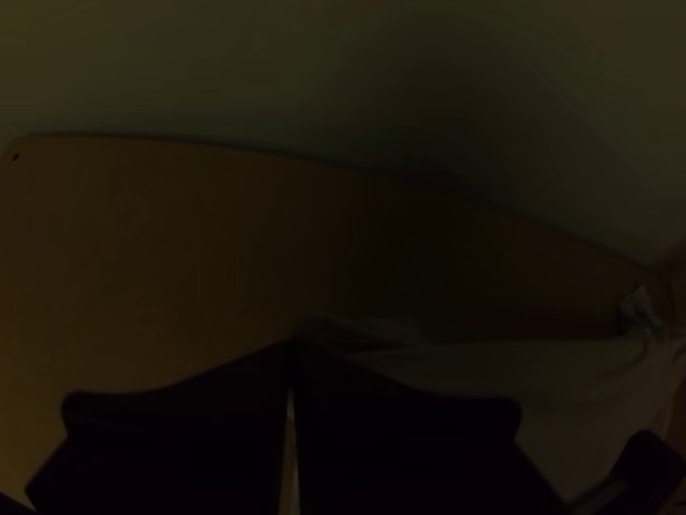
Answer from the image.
[request] Say the depth of pixel (x=76, y=247). In centimetres, please. No need to be exact.
[reply] 17
[request] Which is nearer to us in this shot, pixel (x=523, y=169) or pixel (x=131, y=54)?
[reply] pixel (x=131, y=54)
[request] how far is it pixel (x=131, y=54) to pixel (x=523, y=169)
In centimetres, please. No need to be exact.
[reply] 39
[request] Estimate the distance that separates pixel (x=76, y=247) and pixel (x=355, y=155). In centimetres, please. No need to be exact.
[reply] 25
[request] Please estimate how far pixel (x=292, y=237) lies from pixel (x=157, y=241). In centimetres, please. No need to be exact.
[reply] 9
[request] what depth is pixel (x=541, y=93) at
In centimetres, please. No need to be exact.
[reply] 23
